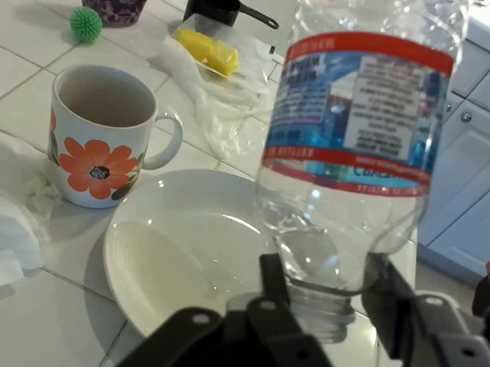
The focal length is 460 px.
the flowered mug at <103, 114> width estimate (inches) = 5
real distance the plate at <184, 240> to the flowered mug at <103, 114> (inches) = 5
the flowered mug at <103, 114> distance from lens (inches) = 16
